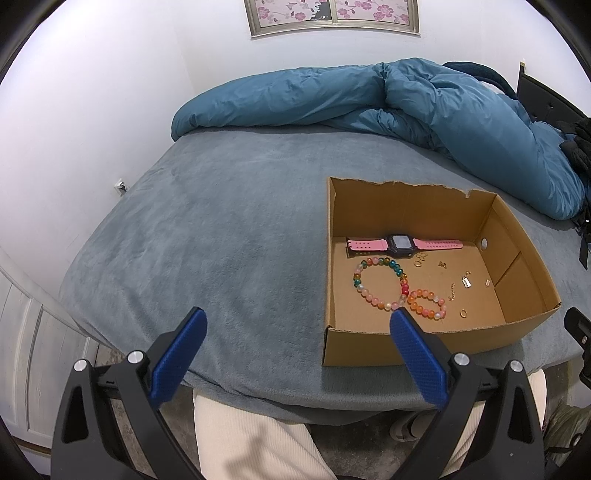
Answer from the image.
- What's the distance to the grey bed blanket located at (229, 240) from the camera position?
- 0.383 m.
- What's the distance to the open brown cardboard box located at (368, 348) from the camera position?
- 0.177 m.
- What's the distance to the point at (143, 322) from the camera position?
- 0.274 m.
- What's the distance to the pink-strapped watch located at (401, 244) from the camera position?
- 0.332 m.
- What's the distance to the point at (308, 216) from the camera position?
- 0.411 m.
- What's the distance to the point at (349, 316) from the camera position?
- 0.278 m.
